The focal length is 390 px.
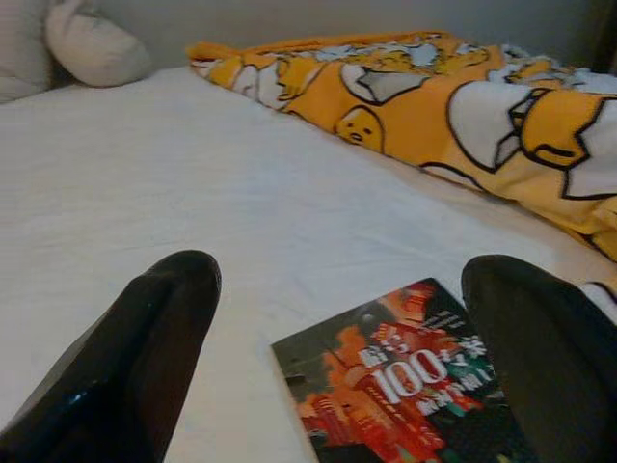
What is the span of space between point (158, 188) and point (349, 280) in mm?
303

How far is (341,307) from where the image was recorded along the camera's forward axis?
0.319 m

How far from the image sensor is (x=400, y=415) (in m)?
0.236

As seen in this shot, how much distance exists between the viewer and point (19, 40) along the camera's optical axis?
2.793ft

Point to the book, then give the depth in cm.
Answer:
(404, 385), 25.1 cm

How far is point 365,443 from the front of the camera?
0.226m

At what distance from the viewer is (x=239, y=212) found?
448 mm

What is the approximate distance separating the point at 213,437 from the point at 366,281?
0.172 meters

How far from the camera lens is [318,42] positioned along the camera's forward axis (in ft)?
3.546

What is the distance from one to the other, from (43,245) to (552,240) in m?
0.524

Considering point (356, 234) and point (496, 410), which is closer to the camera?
point (496, 410)

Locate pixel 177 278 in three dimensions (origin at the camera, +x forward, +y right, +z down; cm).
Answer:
(8.0, -2.8, 1.0)

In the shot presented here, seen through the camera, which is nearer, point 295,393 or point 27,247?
point 295,393

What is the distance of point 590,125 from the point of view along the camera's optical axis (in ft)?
1.125

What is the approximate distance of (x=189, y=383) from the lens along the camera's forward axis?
8.7cm

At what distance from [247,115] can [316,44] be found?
499 millimetres

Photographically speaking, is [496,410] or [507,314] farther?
[496,410]

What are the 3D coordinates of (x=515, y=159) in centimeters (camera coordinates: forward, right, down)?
(38.8, 20.5, -7.0)
